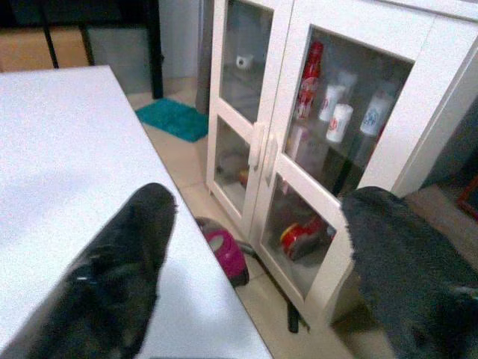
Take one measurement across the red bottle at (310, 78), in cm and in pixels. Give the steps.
Real size ≈ 18.7 cm
Endpoints: (300, 121), (319, 42)
Size in the image = sqrt((319 - 300)^2 + (121 - 42)^2) = 81 px
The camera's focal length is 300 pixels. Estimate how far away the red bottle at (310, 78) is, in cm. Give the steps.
Distance = focal length * real size / size in the image = 300 * 18.7 / 81 = 69.3 cm
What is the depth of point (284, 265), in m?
0.934
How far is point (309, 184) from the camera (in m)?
0.760
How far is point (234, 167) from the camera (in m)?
1.116
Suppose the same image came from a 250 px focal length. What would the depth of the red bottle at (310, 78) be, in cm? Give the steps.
Distance = focal length * real size / size in the image = 250 * 18.7 / 81 = 57.7 cm
